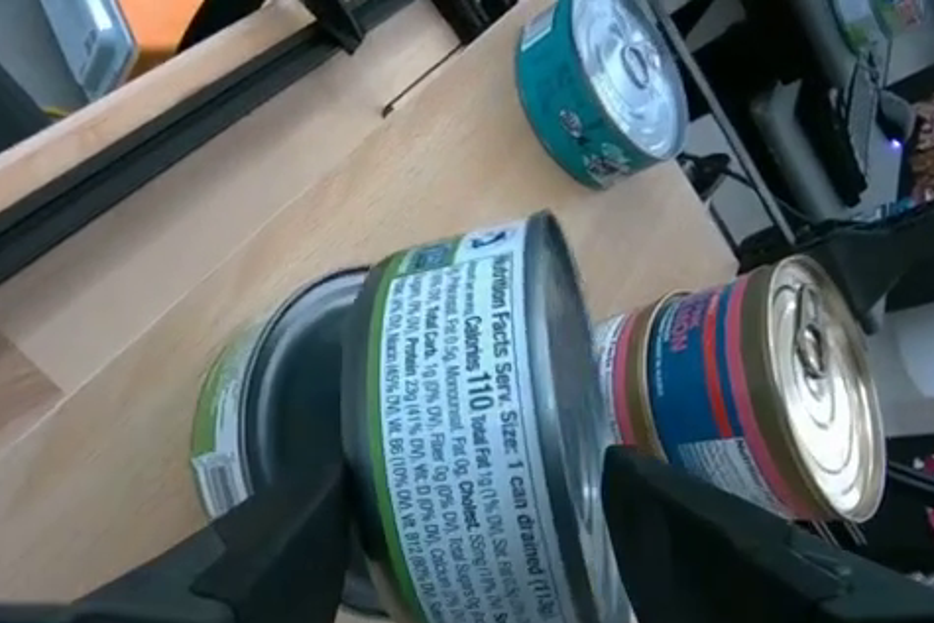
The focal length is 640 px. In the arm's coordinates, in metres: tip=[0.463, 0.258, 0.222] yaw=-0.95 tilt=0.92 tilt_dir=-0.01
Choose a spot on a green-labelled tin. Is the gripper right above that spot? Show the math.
Green-labelled tin: at (476, 433)
Going straight down, the gripper lands at: (481, 471)
Error right in the picture: about -0.012 m
Error up in the picture: about 0.002 m
Picture right, in the arm's axes = (cos(yaw), sin(yaw)) = (cos(-0.95), sin(-0.95)) = (0.582, -0.813)
Picture up, in the arm's axes = (-sin(yaw), cos(yaw)) = (0.813, 0.582)
Move = error right * picture right + error up * picture up = -0.012 * (0.582, -0.813) + 0.002 * (0.813, 0.582) = (-0.005, 0.011) m
New position = tip + move = (0.463, 0.258) + (-0.005, 0.011) = (0.458, 0.269) m
Length of the move = sqrt((-0.005)^2 + 0.011^2) = 0.012 m
Lined up (within 0.02 m)? 0.012 < 0.02, so yes
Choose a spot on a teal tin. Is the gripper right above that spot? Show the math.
Teal tin: at (594, 81)
Going straight down, the gripper lands at: (481, 471)
Error right in the picture: about 0.103 m
Error up in the picture: about 0.173 m
Picture right, in the arm's axes = (cos(yaw), sin(yaw)) = (cos(-0.95), sin(-0.95)) = (0.582, -0.813)
Picture up, in the arm's axes = (-sin(yaw), cos(yaw)) = (0.813, 0.582)
Move = error right * picture right + error up * picture up = 0.103 * (0.582, -0.813) + 0.173 * (0.813, 0.582) = (0.201, 0.017) m
New position = tip + move = (0.463, 0.258) + (0.201, 0.017) = (0.664, 0.275) m
Length of the move = sqrt(0.201^2 + 0.017^2) = 0.202 m
Lined up (within 0.02 m)? 0.202 >= 0.02, so no
